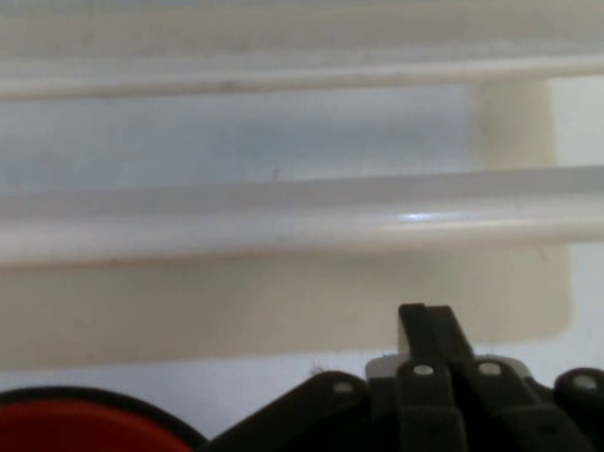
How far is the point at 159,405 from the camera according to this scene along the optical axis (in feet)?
0.979

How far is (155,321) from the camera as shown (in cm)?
30.8

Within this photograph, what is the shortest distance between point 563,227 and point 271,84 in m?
0.089

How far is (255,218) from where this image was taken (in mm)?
199

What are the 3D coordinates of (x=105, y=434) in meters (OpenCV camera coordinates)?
(-0.065, 0.069, 0.247)

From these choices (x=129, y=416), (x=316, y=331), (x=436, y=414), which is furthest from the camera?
(x=316, y=331)

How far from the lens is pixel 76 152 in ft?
1.089

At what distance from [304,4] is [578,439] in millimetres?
290

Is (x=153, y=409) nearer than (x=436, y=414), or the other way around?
(x=436, y=414)

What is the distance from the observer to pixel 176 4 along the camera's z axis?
1.169ft

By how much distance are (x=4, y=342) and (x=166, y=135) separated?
0.112 meters

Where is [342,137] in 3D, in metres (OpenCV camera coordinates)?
(0.018, -0.041, 0.337)

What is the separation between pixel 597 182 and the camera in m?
0.209

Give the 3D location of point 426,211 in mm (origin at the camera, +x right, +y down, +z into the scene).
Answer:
(34, -4, 201)

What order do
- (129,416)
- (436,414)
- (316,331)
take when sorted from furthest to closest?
(316,331), (129,416), (436,414)

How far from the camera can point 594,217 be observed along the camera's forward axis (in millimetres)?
203

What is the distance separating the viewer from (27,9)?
35.4 centimetres

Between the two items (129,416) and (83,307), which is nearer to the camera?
(129,416)

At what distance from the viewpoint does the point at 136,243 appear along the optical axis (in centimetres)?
19.7

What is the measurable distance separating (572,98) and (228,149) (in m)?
0.161

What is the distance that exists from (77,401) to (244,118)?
15.3 cm

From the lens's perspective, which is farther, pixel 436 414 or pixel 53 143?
pixel 53 143

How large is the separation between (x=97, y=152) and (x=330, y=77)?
18.1 centimetres
